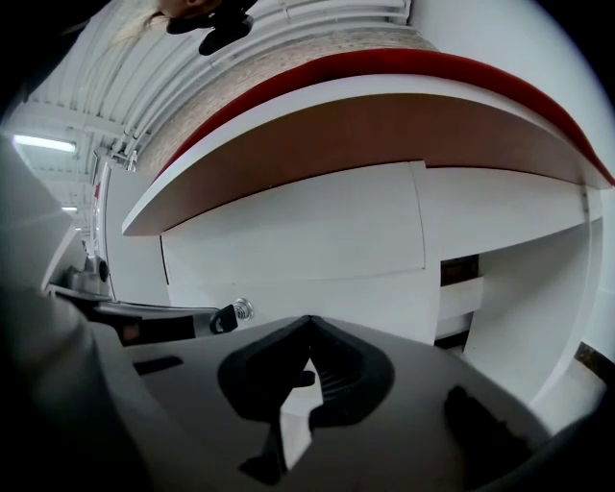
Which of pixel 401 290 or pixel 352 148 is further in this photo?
pixel 401 290

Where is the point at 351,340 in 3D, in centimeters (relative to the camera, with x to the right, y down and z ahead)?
(2.1, 4.9, 6.5)

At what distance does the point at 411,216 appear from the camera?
0.09 meters

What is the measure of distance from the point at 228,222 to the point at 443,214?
184 millimetres

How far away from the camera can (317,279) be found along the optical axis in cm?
10.6

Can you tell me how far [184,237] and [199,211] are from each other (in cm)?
4.6

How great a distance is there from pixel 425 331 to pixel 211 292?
206 millimetres

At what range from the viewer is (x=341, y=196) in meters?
0.10

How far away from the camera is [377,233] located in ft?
0.31

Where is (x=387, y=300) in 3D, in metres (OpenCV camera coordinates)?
(0.056, 0.040, 0.094)

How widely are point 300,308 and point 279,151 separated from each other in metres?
0.11

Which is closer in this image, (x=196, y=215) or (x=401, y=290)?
(x=401, y=290)

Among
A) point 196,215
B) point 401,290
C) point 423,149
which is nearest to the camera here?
point 423,149

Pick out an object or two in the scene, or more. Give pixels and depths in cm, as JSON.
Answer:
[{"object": "key", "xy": [239, 310], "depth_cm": 12.3}]

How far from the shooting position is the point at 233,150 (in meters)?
0.06

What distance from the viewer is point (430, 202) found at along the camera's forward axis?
82mm

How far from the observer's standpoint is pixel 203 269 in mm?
137

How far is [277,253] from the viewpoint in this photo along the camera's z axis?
113 mm
